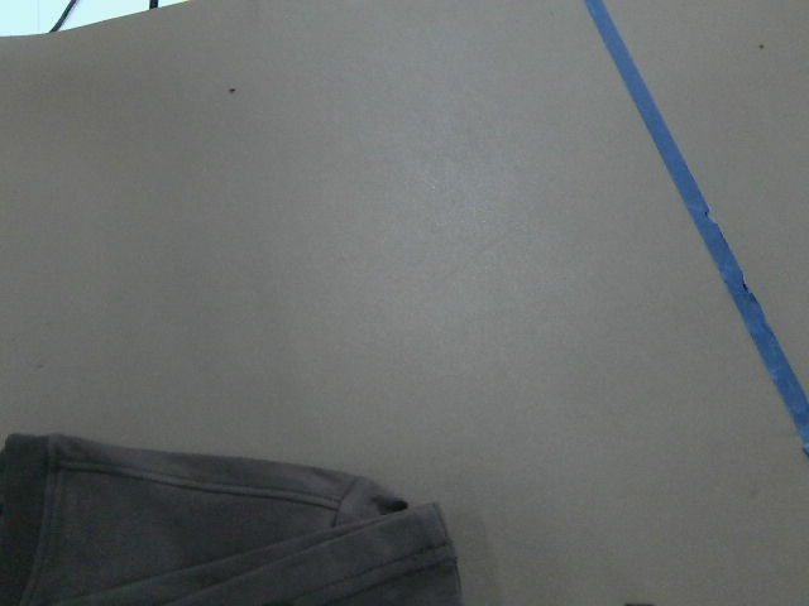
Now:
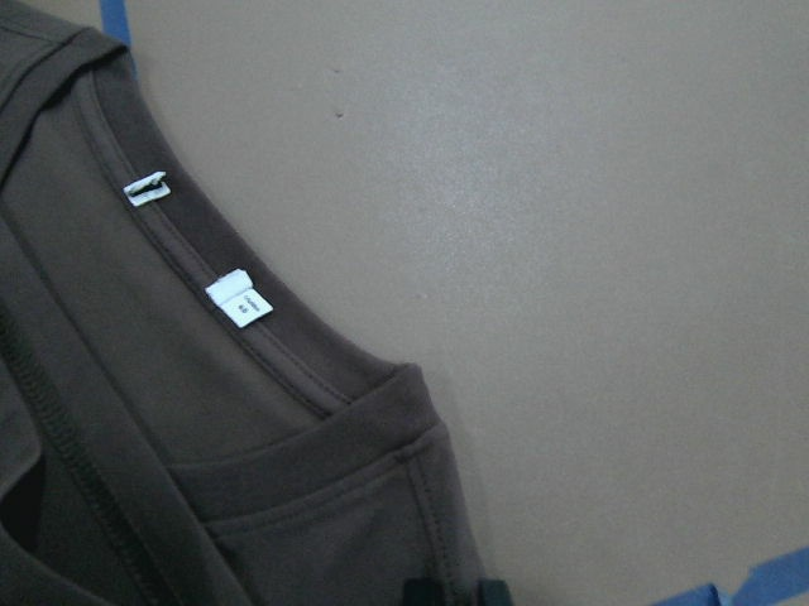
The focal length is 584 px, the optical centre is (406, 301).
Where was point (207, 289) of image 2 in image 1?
out of view
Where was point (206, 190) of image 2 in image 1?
out of view
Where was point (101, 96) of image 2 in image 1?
out of view
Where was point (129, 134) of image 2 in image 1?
out of view
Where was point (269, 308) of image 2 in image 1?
out of view
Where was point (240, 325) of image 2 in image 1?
out of view
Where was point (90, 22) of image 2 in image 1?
out of view
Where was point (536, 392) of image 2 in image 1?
out of view
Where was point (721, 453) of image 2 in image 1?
out of view
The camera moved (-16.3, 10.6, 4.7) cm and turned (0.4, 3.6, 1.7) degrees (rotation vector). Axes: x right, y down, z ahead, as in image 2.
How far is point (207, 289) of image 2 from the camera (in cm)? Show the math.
In image 1: out of view, so can't triangulate
Estimated depth ≈ 19.1 cm
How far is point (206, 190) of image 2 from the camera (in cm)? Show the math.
In image 1: out of view, so can't triangulate
Estimated depth ≈ 20.8 cm
